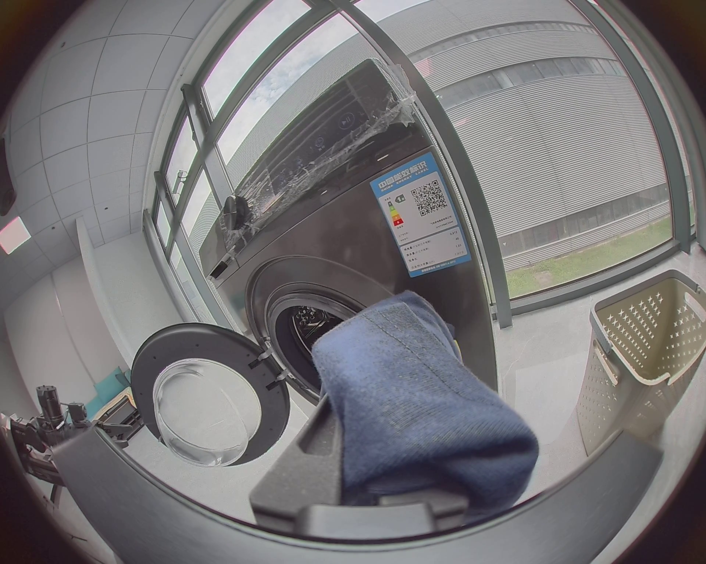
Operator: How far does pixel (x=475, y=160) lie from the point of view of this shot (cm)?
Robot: The depth is 67.3 cm.
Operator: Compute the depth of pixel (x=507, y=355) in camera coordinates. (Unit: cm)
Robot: Maybe 61.7 cm.
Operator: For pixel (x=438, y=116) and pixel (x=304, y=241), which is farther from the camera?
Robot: Pixel (x=438, y=116), I'd say.
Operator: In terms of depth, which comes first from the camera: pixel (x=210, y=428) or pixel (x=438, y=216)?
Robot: It's pixel (x=438, y=216).
